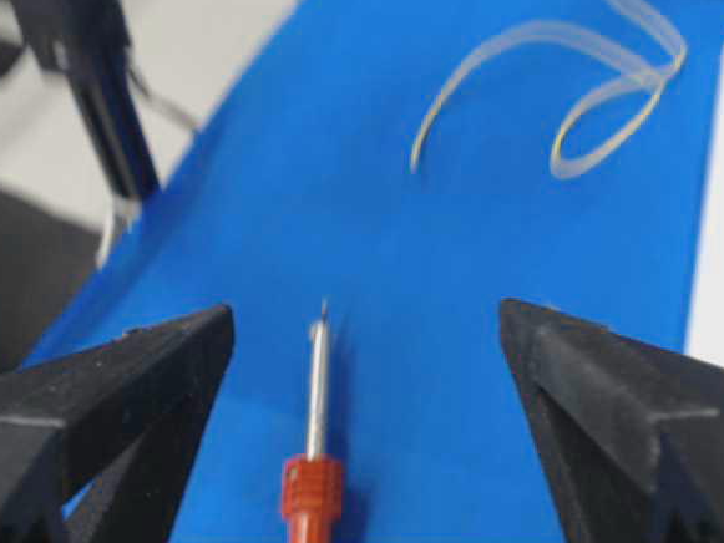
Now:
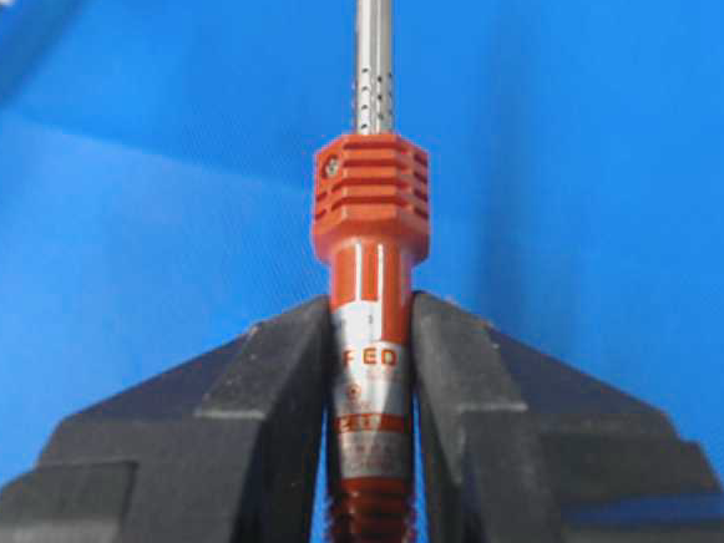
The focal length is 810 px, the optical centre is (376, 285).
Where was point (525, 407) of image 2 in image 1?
on the gripper
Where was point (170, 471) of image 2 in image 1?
out of view
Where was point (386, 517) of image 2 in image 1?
out of view
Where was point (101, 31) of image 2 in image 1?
[149, 298]
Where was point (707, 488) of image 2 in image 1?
on the gripper
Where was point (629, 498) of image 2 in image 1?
on the gripper
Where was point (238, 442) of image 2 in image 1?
on the gripper
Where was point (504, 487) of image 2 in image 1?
on the gripper
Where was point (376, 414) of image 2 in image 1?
out of view
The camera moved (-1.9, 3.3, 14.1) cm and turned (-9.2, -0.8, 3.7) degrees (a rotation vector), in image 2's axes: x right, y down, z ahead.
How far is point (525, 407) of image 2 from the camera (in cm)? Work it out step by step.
In image 1: it moves with the camera, so can't triangulate
Depth by eye ≈ 8.8 cm
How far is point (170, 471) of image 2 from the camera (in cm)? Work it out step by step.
In image 1: out of view, so can't triangulate
Depth by eye ≈ 7.6 cm
